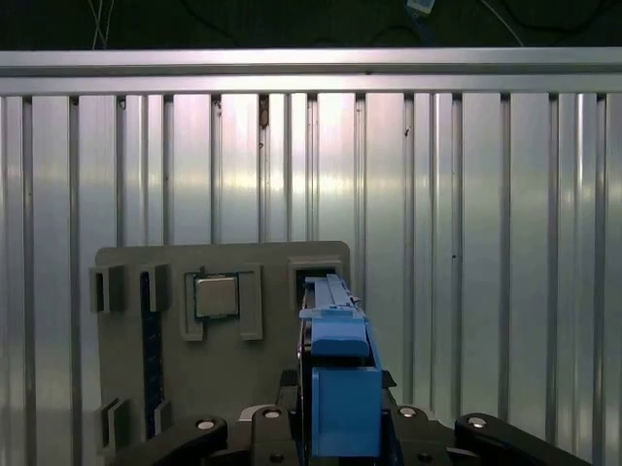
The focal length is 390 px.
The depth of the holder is 12.4 inches.
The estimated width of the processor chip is 1.3 inches.
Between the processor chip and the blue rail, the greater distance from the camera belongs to the processor chip.
